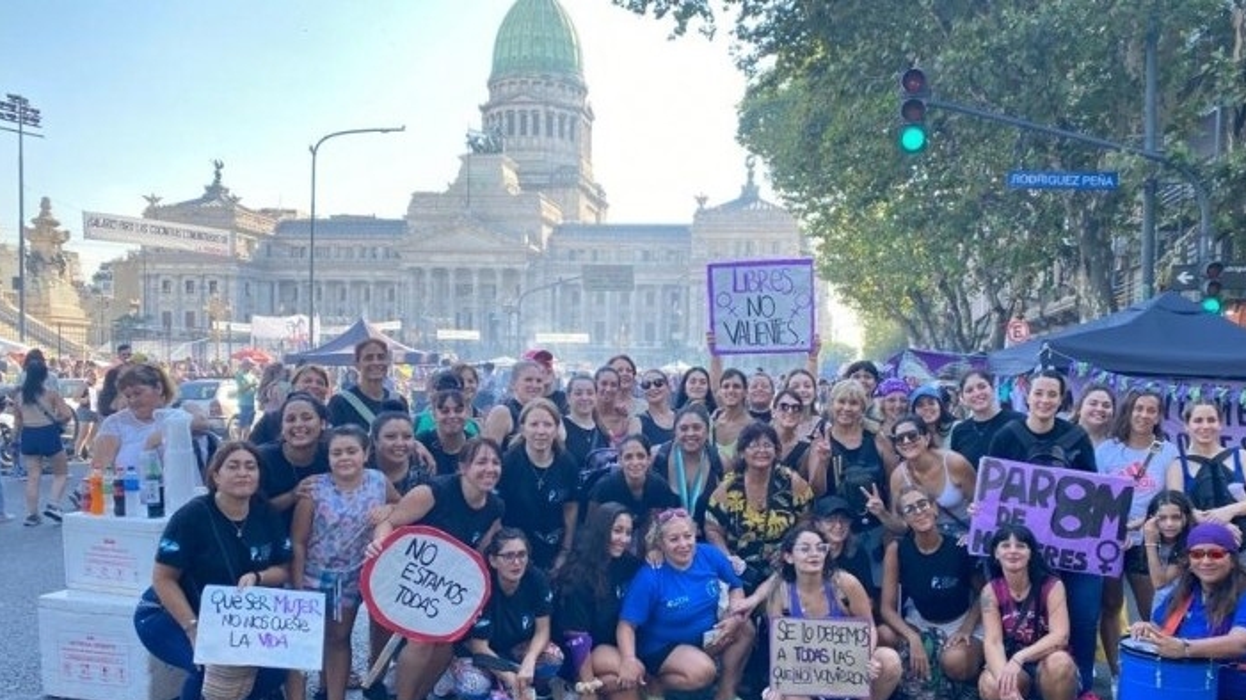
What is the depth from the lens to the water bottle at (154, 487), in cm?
557.4
